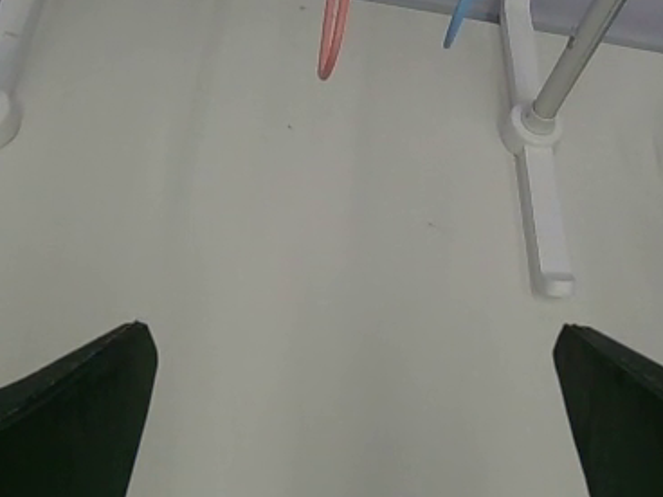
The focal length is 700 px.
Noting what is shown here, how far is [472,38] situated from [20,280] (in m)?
0.517

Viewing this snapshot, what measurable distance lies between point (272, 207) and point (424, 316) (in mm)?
163

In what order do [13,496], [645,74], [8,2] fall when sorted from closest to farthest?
[13,496]
[8,2]
[645,74]

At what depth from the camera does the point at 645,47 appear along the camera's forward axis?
81.8cm

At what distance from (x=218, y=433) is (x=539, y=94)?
42.1 cm

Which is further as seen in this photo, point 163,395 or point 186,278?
point 186,278

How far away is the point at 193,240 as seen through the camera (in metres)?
0.599

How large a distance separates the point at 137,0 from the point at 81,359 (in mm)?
670

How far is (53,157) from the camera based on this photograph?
2.024 feet

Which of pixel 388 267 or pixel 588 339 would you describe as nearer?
pixel 588 339

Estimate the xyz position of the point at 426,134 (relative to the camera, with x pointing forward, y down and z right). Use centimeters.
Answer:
(69.2, -11.3, 9.4)

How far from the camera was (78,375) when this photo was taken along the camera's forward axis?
0.112 metres

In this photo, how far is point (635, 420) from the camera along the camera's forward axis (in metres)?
0.108

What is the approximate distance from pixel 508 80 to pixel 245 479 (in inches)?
18.73

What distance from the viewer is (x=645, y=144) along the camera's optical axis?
73.1 cm

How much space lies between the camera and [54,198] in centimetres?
59.8

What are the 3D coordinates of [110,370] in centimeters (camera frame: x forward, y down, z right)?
(12.5, 2.1, -3.9)

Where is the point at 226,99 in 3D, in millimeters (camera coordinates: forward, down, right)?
(674, -141, -100)

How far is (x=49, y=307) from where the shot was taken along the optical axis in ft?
1.818

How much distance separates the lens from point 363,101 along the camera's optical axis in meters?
0.699

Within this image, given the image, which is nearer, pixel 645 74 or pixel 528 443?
pixel 528 443

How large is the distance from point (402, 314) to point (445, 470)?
0.133 metres

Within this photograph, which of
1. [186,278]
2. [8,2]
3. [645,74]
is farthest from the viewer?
[645,74]
